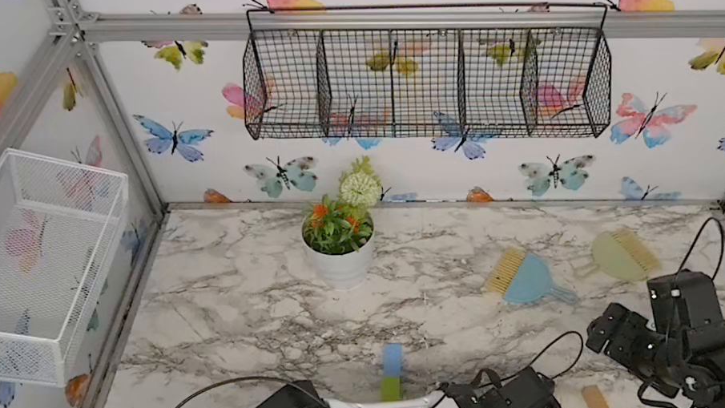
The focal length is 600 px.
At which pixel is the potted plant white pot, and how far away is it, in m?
(338, 233), 0.976 m
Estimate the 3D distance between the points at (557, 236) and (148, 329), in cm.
77.5
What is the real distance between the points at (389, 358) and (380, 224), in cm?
31.5
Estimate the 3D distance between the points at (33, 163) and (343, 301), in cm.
51.5
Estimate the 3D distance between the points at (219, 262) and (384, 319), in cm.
34.3
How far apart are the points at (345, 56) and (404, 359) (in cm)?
50.4
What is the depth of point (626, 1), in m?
0.95
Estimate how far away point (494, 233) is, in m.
1.19
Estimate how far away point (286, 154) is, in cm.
119.2
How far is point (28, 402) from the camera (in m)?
0.85
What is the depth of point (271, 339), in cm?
103.6
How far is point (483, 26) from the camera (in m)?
0.94
